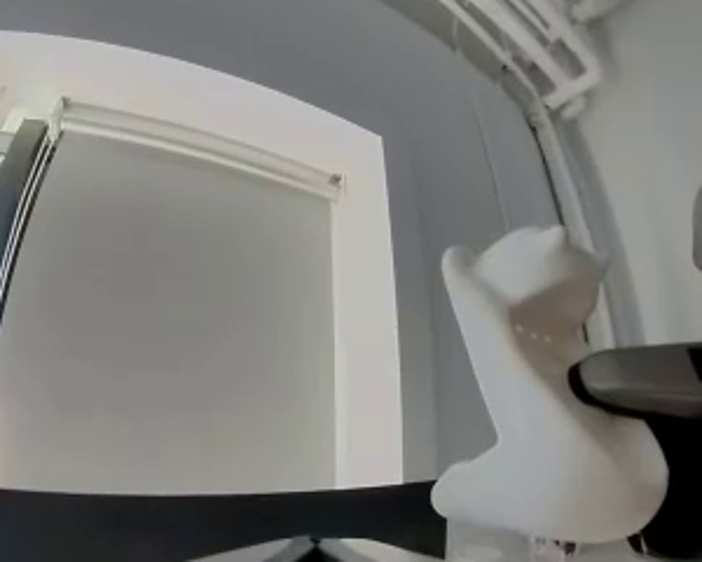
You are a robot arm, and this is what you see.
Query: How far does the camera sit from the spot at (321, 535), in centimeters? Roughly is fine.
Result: 37 centimeters
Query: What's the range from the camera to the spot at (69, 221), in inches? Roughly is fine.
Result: 23 inches
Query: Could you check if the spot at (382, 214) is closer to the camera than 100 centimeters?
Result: yes
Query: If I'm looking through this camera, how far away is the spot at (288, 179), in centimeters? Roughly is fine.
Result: 92 centimeters
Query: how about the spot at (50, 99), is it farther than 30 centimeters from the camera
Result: yes
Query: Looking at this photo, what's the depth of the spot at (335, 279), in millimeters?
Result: 882 millimeters
